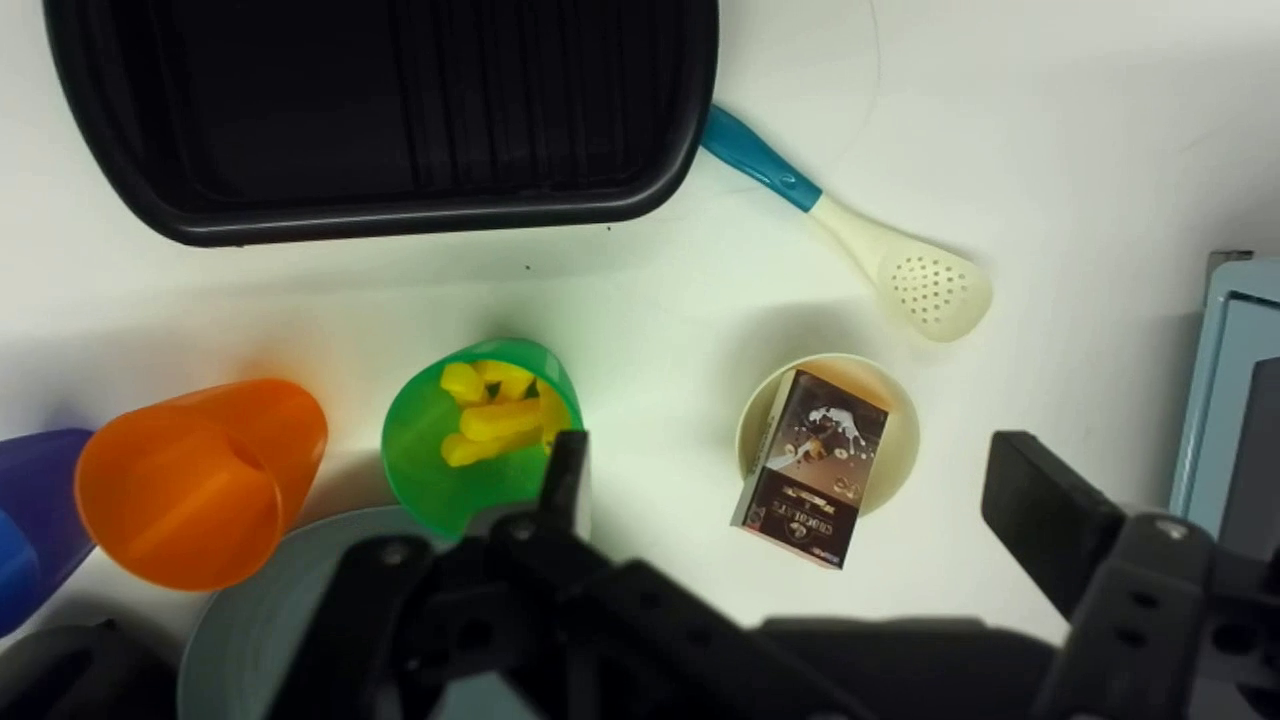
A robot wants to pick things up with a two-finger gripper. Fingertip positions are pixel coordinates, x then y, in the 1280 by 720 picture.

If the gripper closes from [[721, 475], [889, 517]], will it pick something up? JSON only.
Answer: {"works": true}

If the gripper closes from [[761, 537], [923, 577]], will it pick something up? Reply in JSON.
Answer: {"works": false, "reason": "slips"}

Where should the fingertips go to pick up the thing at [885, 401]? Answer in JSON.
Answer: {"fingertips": [[731, 439], [921, 484]]}

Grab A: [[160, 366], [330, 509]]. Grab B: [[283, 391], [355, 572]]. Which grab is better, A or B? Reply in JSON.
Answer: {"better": "A", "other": "slips"}

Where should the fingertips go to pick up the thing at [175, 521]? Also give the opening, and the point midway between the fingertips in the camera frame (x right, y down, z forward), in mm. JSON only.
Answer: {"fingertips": [[131, 394], [294, 545]], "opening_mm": 90, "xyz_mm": [-179, 47, 309]}

